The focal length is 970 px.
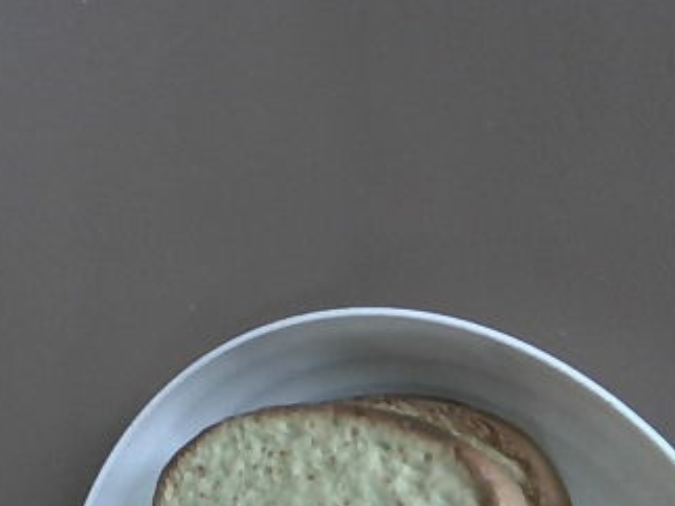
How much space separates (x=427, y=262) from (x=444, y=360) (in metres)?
0.033

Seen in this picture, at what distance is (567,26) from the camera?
0.253 metres

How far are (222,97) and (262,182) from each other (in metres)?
0.032

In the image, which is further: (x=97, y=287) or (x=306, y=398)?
(x=97, y=287)

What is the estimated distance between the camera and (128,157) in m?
0.320

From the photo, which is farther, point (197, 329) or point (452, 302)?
point (197, 329)

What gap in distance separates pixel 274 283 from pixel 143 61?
0.304 ft

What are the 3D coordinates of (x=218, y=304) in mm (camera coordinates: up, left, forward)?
(-16, 37, 296)

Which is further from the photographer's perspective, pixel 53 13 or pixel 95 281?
pixel 53 13

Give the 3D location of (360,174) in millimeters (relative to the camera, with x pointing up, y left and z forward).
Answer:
(22, -6, 277)

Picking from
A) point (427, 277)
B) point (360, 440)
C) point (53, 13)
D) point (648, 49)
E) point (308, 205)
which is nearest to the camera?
point (360, 440)

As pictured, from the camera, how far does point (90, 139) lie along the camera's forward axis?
329 millimetres

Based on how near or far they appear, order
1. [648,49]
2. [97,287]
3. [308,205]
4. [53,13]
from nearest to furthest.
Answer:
1. [648,49]
2. [308,205]
3. [97,287]
4. [53,13]

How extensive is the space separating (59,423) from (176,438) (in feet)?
0.224

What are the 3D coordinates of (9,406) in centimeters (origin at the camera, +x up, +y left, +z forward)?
(-5.5, 11.7, 33.5)

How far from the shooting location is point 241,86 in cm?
30.0

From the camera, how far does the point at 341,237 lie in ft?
0.912

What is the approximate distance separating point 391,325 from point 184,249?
0.089 metres

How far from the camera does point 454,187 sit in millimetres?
263

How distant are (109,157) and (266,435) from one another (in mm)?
134

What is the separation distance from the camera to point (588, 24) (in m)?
0.251

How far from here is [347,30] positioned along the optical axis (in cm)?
28.4

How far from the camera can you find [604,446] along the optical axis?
0.225m
